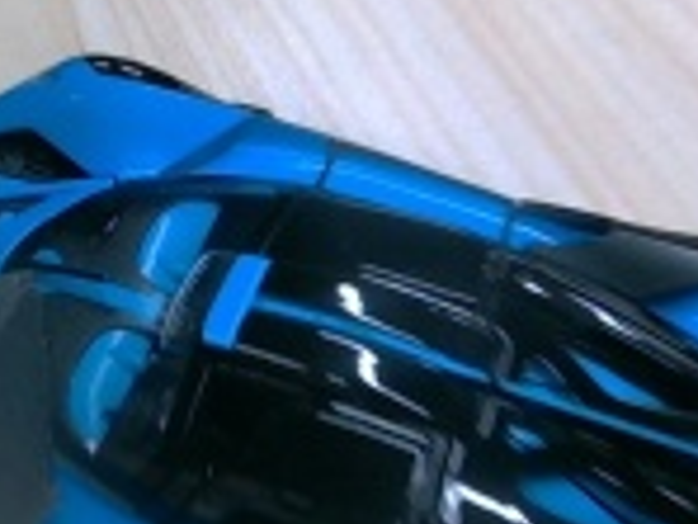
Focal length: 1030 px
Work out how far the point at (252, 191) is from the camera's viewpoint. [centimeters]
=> 11.0cm
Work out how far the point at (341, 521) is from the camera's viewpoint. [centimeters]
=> 8.9cm
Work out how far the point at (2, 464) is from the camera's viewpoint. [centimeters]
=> 8.2cm
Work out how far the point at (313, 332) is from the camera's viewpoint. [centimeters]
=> 9.3cm
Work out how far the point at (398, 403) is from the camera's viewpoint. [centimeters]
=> 9.1cm
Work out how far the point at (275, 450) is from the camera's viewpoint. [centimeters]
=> 9.1cm
